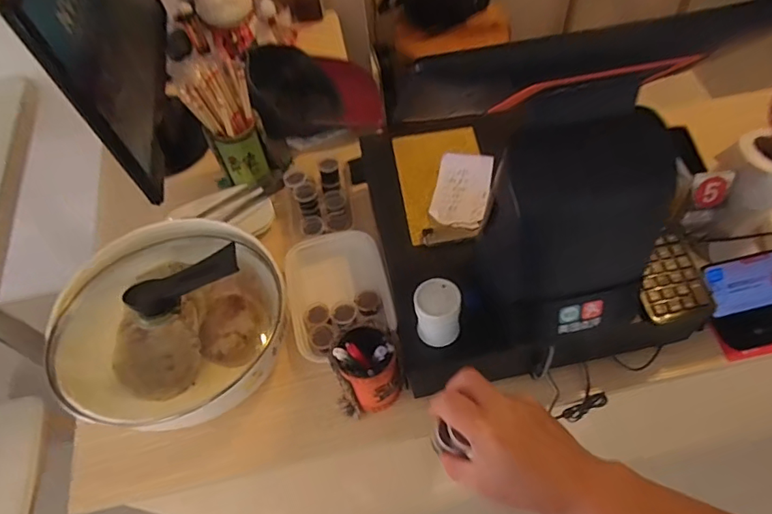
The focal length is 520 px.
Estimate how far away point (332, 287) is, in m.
0.805
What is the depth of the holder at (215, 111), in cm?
84.9
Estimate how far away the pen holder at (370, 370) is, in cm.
71.0
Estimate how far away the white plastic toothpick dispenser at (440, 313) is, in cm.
64.0
